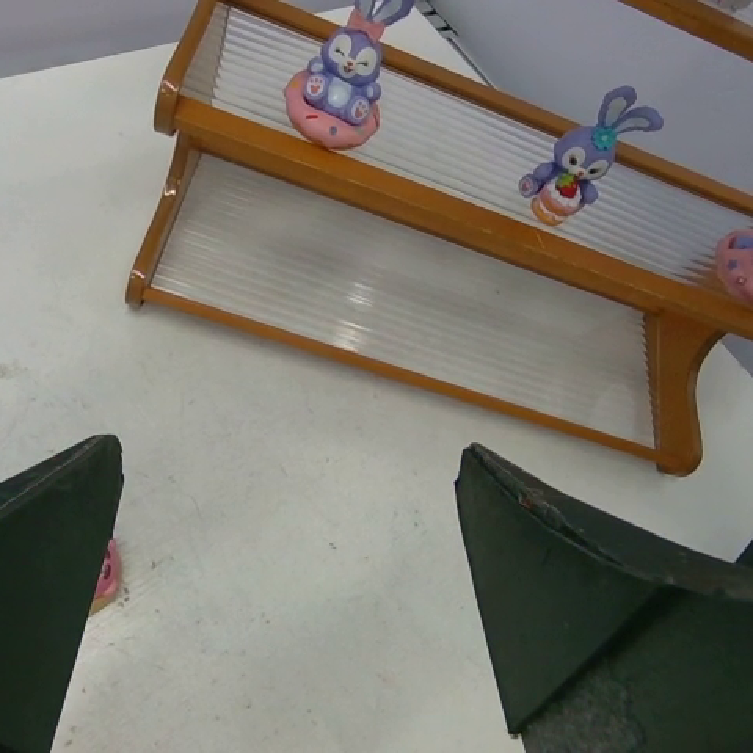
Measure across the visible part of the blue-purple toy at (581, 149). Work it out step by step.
Real span ≈ 3.5 cm
Endpoints: (565, 134), (605, 171)
Span in pixels = sqrt((605 - 565)^2 + (171 - 134)^2) = 54 px
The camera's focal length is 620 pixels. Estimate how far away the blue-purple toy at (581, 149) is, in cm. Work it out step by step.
Distance = focal length * real span / span in pixels = 620 * 3.5 / 54 = 40.2 cm
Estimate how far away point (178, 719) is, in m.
0.36
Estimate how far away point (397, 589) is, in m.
0.44
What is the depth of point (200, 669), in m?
0.38
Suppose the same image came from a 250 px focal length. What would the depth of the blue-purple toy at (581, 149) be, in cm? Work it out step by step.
Distance = focal length * real span / span in pixels = 250 * 3.5 / 54 = 16.2 cm
